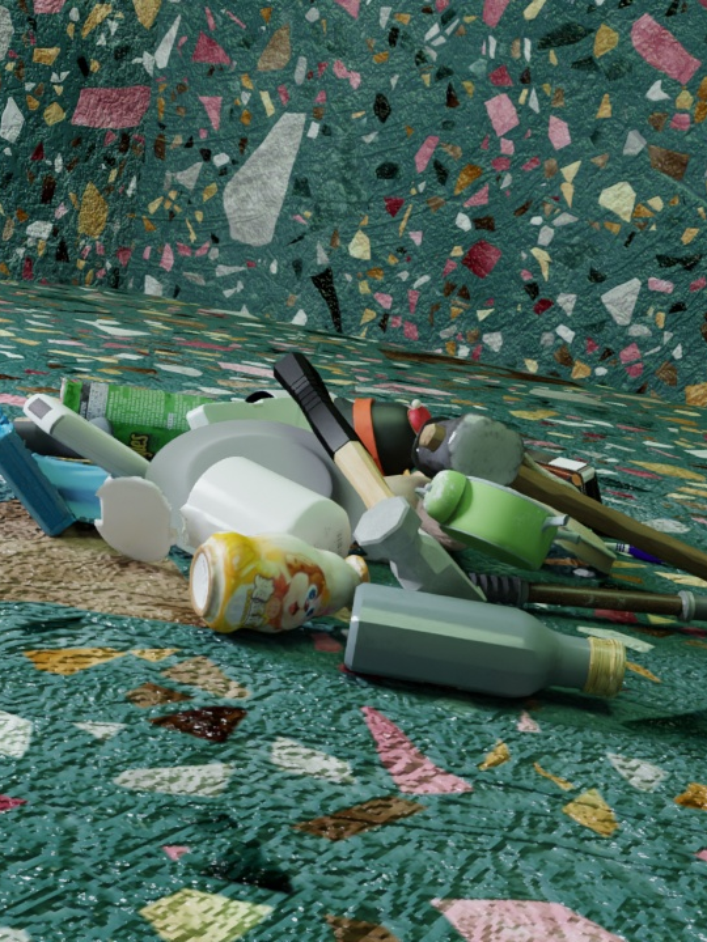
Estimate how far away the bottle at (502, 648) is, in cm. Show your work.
Opposite edges: (349, 624), (625, 671)
Real size across the view: about 16.6 cm
Size in the image = sqrt((625 - 349)^2 + (671 - 624)^2) = 280 px
Focal length: about 1200 px
Distance from the camera = focal length * real size / size in the image = 1200 * 16.6 / 280 = 71.1 cm
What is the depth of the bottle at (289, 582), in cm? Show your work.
Opposite edges: (189, 579), (367, 579)
Real size across the view: about 11.1 cm
Size in the image = 367 - 189 = 178 px
Distance from the camera = focal length * real size / size in the image = 1200 * 11.1 / 178 = 74.8 cm
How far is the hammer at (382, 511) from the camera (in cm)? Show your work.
Opposite edges: (280, 358), (461, 599)
Real size across the view: about 22.3 cm
Size in the image = sqrt((461 - 280)^2 + (599 - 358)^2) = 301 px
Distance from the camera = focal length * real size / size in the image = 1200 * 22.3 / 301 = 88.9 cm
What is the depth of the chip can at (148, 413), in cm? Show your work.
Opposite edges: (62, 380), (215, 400)
Real size across the view: about 15.6 cm
Size in the image = sqrt((215 - 62)^2 + (400 - 380)^2) = 154 px
Distance from the camera = focal length * real size / size in the image = 1200 * 15.6 / 154 = 121.6 cm
